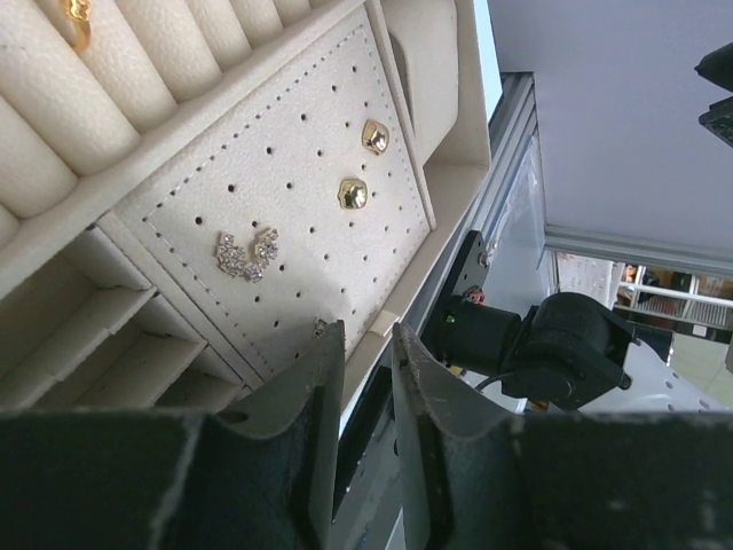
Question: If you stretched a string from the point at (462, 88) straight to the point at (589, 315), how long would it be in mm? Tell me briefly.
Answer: My estimate is 241 millimeters.

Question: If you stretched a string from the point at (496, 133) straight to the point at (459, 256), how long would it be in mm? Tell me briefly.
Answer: My estimate is 158 millimeters.

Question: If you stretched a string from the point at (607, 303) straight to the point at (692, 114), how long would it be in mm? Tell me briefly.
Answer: My estimate is 447 millimeters.

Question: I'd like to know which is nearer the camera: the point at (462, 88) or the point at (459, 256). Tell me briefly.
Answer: That's the point at (462, 88).

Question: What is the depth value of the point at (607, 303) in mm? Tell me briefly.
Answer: About 852 millimeters from the camera.

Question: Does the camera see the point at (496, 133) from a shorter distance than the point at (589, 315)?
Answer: no

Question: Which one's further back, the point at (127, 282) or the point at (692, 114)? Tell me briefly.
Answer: The point at (692, 114) is more distant.

